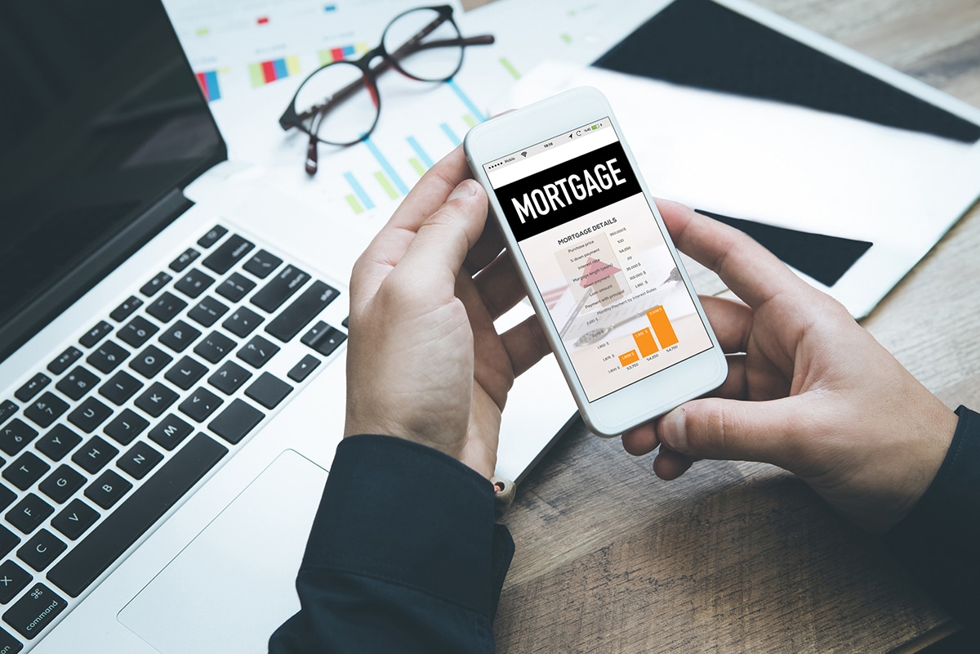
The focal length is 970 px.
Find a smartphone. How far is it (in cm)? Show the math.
Location: (596, 261)
Opposite edges: (525, 108), (666, 411)
Apparent size = sqrt((666 - 525)^2 + (411 - 108)^2) = 334 px
Real size: about 13.3 cm
Depth = focal length * real size / apparent size = 970 * 13.3 / 334 = 38.6 cm
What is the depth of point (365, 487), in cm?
33.9
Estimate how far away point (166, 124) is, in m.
0.438
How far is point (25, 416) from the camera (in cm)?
39.8
